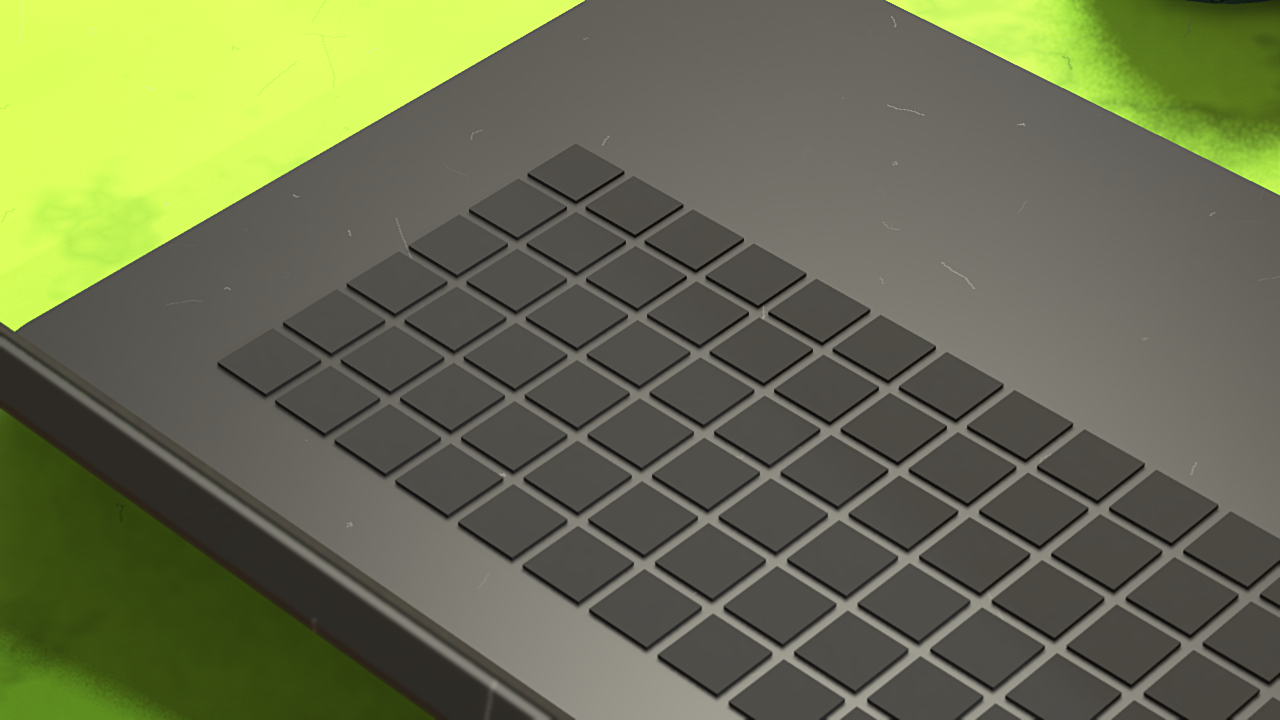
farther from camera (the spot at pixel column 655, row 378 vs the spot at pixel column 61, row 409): spot at pixel column 655, row 378
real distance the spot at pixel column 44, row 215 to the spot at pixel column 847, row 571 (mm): 231
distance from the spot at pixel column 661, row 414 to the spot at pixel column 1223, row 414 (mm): 120
